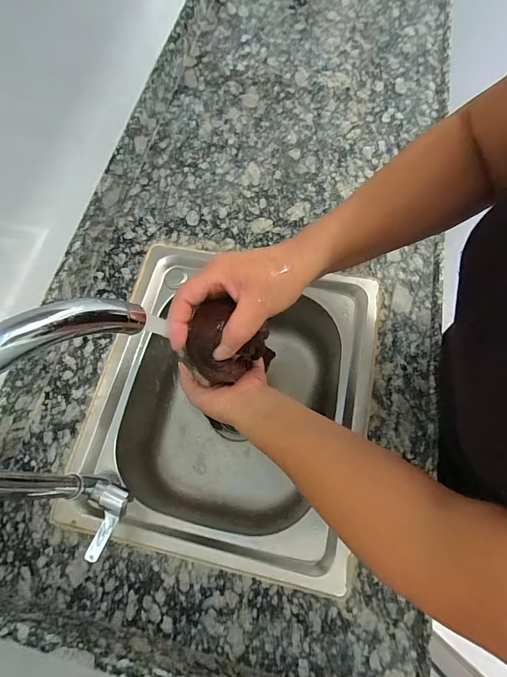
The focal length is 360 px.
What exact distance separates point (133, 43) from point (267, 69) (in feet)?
2.604

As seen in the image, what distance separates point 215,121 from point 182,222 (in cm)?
24.2

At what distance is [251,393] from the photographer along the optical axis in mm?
391

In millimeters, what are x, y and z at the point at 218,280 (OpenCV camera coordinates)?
(-29, -48, 296)

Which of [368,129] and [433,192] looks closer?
[433,192]

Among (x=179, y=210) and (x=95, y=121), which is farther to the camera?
(x=95, y=121)

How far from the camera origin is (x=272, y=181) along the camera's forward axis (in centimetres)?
63.3

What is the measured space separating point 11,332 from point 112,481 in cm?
34.3

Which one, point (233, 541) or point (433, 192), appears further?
point (233, 541)

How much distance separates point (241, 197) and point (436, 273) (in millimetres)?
341

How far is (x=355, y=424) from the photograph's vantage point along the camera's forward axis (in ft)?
1.565

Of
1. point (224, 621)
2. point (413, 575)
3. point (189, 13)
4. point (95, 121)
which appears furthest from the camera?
point (95, 121)

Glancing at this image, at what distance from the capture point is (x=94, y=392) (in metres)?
0.507

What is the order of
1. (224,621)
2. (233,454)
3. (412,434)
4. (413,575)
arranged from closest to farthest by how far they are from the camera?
(413,575)
(224,621)
(412,434)
(233,454)

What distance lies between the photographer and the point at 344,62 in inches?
28.87

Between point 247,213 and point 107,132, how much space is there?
123.1cm

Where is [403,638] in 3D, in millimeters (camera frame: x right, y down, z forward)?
(161, 321, 388)

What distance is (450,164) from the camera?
31.7 centimetres

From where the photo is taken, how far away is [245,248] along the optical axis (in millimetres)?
587

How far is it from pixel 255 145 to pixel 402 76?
1.084ft

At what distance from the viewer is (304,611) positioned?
15.84 inches

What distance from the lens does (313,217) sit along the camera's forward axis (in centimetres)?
60.4

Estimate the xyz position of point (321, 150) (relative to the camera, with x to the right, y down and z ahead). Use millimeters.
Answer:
(123, -339, 654)
